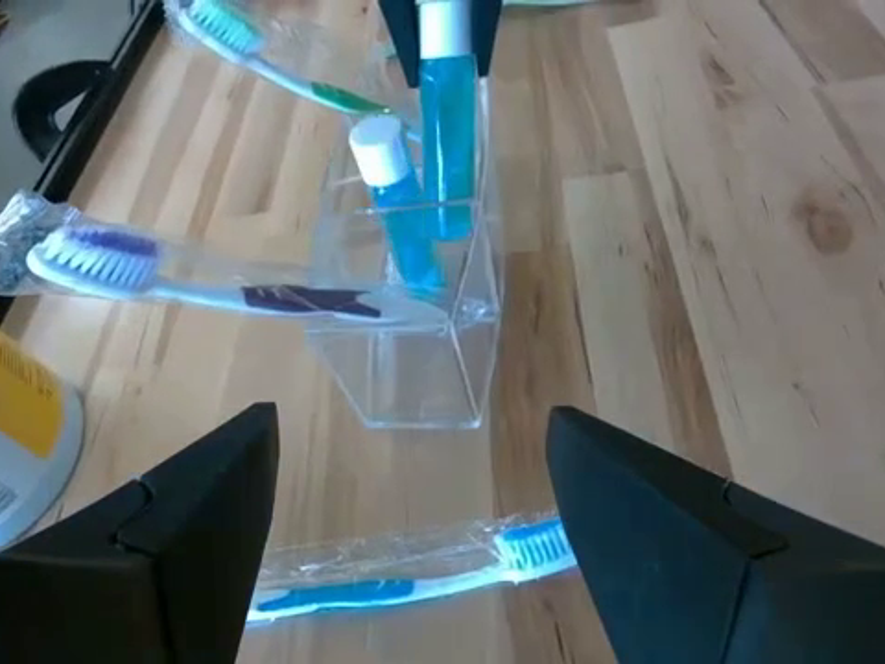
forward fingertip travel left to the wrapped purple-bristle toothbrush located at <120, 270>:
6.9 cm
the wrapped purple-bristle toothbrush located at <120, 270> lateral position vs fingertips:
8.0 cm left
